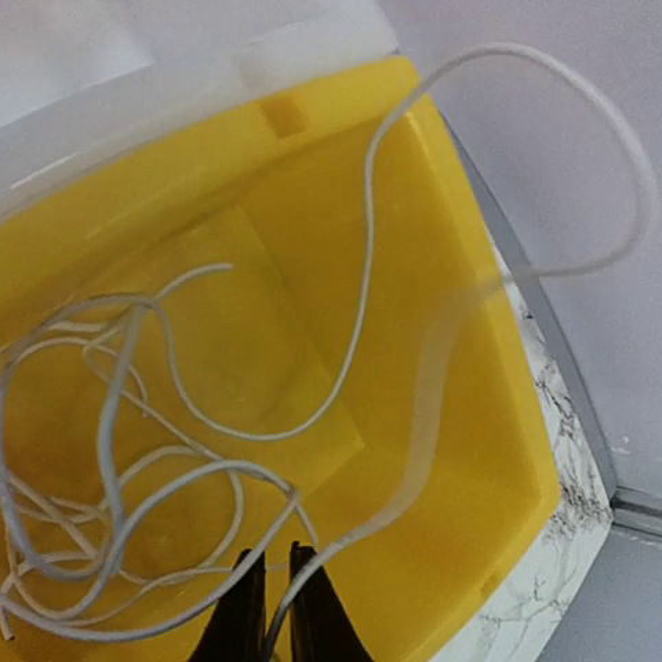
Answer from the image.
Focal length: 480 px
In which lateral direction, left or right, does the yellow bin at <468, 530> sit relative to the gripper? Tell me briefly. From what I can see, right.
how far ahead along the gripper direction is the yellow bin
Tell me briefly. That'd be 0.5 in.
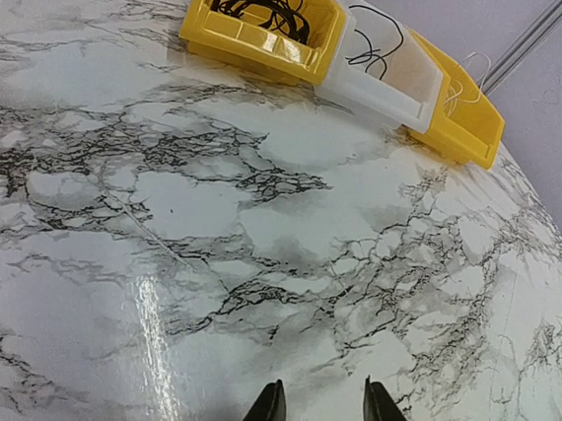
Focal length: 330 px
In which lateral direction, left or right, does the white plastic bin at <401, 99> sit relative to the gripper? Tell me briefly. From what I can see, right.
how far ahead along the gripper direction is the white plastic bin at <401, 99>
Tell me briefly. That'd be 9.9 in.
